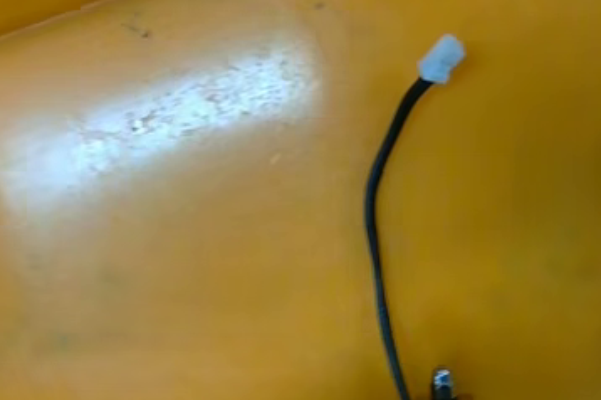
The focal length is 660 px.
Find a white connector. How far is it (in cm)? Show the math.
Position in the image: (444, 54)
Opposite edges: (426, 79), (459, 41)
Span in pixels = sqrt((459 - 426)^2 + (79 - 41)^2) = 50 px
Real span ≈ 1.0 cm
Depth = focal length * real span / span in pixels = 660 * 1.0 / 50 = 13.2 cm
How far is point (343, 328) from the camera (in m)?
0.147
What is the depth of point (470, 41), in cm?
14.0
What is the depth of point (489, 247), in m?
0.144
